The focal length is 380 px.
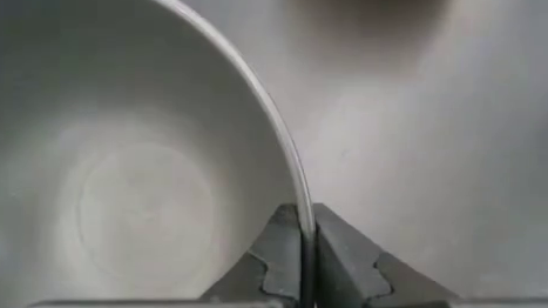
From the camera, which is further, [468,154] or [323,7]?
[323,7]

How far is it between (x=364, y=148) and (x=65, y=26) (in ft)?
0.530

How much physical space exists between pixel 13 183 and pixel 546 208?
10.31 inches

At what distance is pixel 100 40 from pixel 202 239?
79 millimetres

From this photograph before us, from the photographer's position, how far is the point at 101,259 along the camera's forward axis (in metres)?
0.150

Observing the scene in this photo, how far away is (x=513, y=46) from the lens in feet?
0.795

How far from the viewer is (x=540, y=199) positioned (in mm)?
212

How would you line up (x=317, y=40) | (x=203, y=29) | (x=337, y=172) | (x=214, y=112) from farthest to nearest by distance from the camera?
(x=317, y=40) > (x=337, y=172) > (x=214, y=112) > (x=203, y=29)

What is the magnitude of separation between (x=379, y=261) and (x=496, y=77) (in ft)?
0.704

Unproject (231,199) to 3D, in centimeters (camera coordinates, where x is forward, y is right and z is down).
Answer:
(13.9, -1.6, 1.7)

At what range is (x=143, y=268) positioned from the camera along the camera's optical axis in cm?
14.8

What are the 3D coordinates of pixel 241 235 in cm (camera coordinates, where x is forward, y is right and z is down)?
(13.7, -1.2, 2.9)

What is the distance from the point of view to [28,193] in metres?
0.148

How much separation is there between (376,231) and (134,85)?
0.144m

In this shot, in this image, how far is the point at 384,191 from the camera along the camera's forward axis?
0.704 ft

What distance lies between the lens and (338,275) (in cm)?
7.3

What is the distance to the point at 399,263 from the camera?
0.070 m

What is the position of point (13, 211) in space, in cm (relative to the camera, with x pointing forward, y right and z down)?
(14.6, -10.2, 2.2)

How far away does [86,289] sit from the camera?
14.9cm

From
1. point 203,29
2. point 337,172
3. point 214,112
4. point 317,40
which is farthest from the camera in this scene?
point 317,40

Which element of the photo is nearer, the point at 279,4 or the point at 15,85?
the point at 15,85

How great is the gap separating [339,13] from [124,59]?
0.542 feet

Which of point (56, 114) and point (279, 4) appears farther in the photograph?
point (279, 4)
